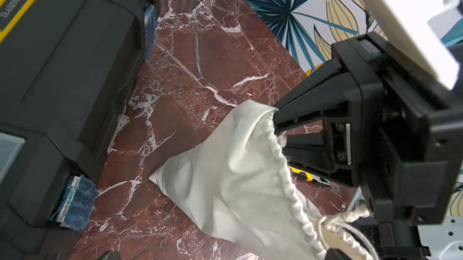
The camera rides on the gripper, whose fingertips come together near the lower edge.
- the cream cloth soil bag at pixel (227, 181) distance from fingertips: 2.7 in
